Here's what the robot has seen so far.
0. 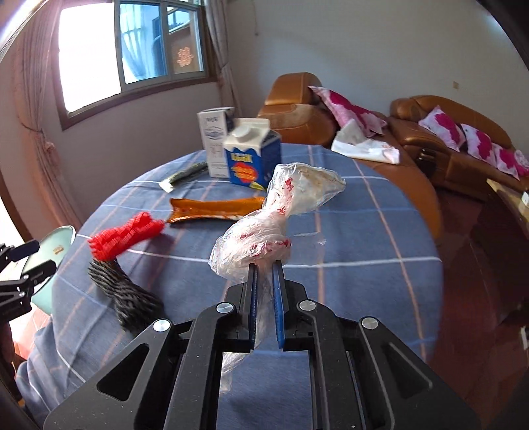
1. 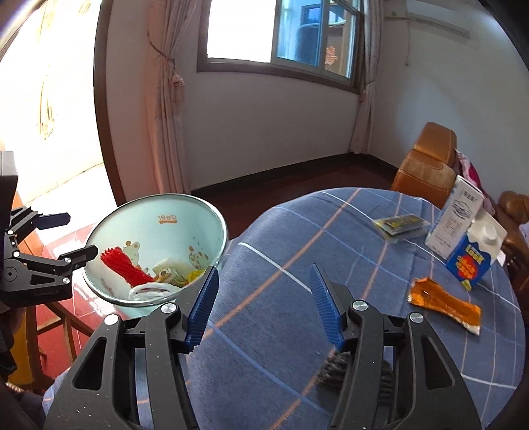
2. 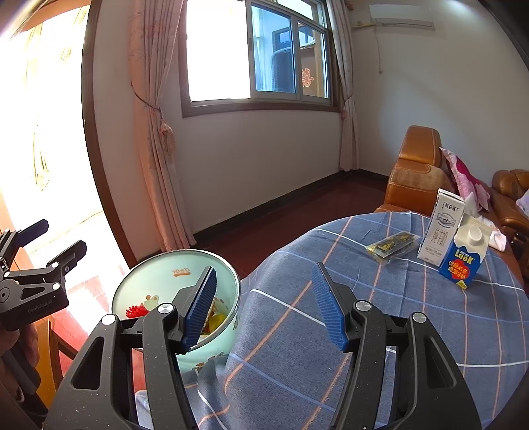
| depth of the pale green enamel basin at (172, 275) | 378 millimetres. |
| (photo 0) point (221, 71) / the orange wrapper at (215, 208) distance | 2427 millimetres. |
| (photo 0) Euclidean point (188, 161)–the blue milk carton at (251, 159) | 218 millimetres. |
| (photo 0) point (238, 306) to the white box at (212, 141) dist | 319 millimetres. |
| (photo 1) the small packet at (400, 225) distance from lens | 270 millimetres. |
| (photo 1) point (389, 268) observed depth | 224 millimetres. |
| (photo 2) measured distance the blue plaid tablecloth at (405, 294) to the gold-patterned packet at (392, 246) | 98 millimetres. |
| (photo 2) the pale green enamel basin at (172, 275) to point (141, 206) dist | 796 millimetres. |
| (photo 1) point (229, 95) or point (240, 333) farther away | Point (229, 95). |
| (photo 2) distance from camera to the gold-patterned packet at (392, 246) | 303 millimetres. |
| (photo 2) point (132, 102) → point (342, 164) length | 2306 millimetres. |
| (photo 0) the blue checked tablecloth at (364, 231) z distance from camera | 222 millimetres. |
